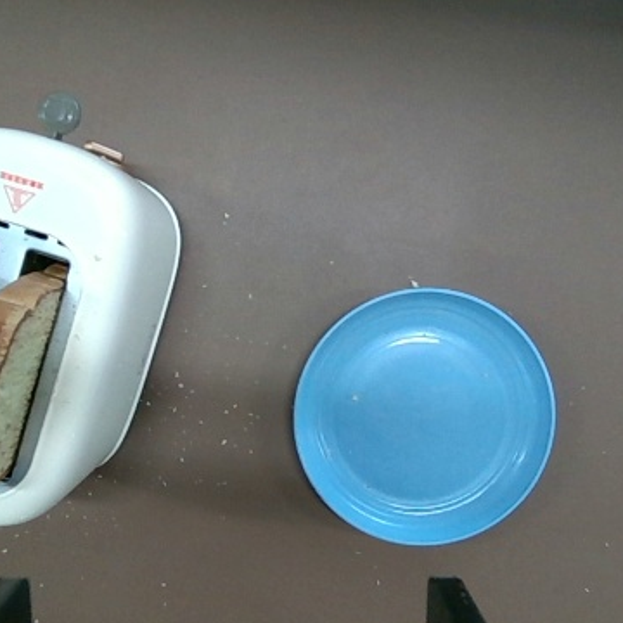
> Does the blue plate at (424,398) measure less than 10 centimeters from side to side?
No.
